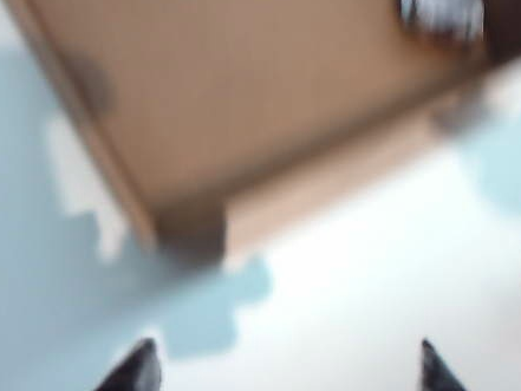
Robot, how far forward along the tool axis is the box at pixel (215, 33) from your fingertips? 17.2 centimeters.
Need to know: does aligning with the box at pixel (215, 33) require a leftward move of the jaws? Yes.
